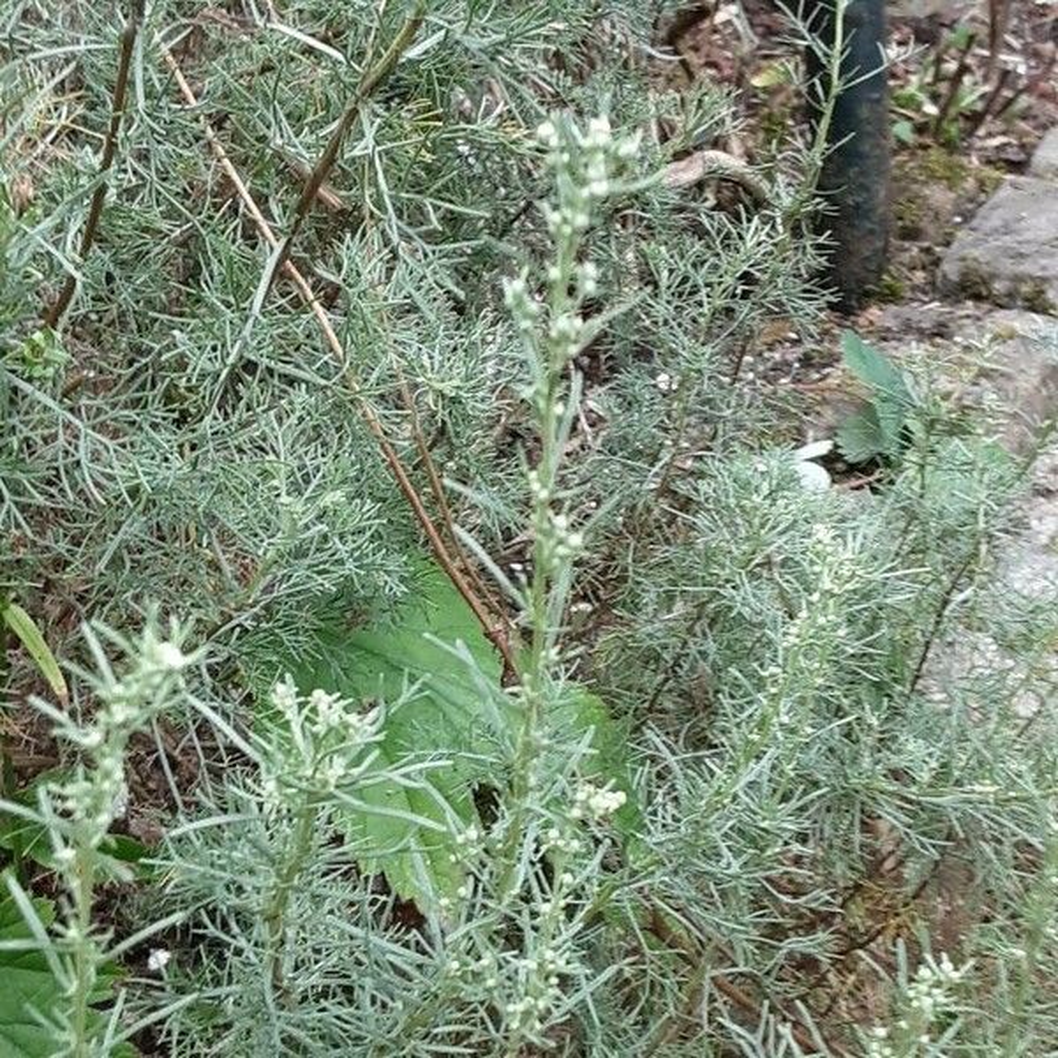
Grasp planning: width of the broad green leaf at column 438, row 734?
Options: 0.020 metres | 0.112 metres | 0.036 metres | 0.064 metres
0.112 metres
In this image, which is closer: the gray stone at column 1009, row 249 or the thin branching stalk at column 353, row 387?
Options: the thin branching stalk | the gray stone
the thin branching stalk
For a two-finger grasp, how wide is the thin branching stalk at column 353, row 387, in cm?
0.4 centimetres
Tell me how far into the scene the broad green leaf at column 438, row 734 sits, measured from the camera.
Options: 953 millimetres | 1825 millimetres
953 millimetres
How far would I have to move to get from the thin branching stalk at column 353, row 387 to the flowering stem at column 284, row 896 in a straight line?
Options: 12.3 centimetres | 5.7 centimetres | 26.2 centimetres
26.2 centimetres
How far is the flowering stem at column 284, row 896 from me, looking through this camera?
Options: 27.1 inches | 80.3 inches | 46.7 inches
27.1 inches
